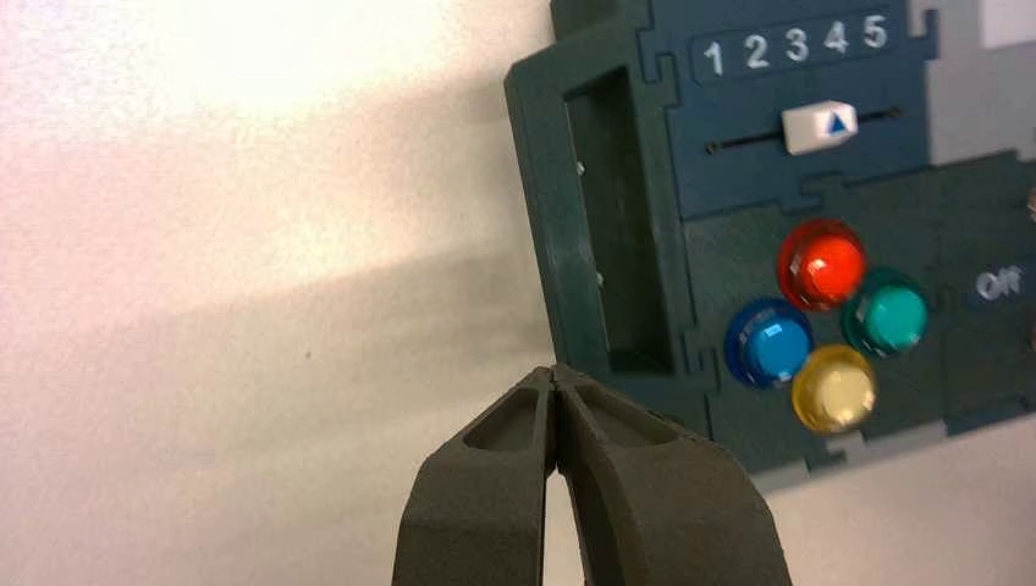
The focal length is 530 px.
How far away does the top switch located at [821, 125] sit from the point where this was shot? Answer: Approx. 166 millimetres
